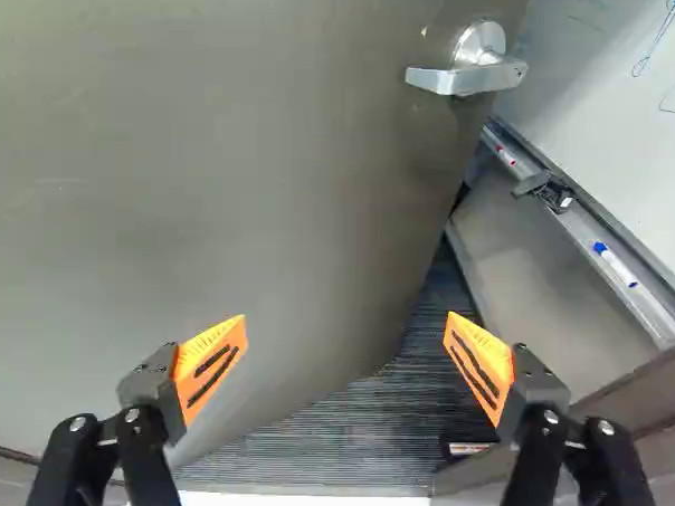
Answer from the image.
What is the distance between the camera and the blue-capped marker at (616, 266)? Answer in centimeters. ~53.9 cm
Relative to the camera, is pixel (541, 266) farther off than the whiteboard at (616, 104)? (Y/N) Y
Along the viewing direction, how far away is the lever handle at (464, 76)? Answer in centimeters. ~29.7 cm
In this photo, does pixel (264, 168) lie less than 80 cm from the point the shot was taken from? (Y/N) Y
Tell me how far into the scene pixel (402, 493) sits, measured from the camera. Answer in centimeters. ~76.9 cm
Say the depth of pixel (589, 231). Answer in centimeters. ~61.9 cm
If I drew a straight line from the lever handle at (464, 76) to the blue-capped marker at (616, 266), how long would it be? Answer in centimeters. ~55.0 cm
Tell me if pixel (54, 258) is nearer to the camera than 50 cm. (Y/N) Y
